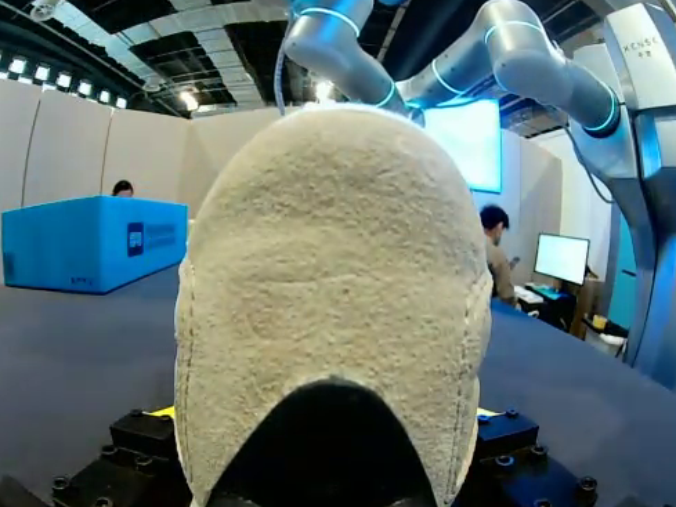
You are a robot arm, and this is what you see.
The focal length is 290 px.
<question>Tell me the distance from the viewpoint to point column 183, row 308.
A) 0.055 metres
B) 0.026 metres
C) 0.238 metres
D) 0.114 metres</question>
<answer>A</answer>
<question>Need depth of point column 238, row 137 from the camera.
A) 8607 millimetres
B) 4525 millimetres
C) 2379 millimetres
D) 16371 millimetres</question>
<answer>C</answer>
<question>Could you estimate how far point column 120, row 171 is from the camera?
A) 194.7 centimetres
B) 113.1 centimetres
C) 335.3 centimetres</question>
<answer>A</answer>
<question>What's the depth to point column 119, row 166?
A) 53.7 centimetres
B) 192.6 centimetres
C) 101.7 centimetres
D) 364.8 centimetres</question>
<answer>B</answer>
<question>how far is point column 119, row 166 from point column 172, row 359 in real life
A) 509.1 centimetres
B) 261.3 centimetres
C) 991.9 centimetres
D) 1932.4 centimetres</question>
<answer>B</answer>
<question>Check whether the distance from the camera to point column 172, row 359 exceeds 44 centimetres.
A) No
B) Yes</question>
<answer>A</answer>
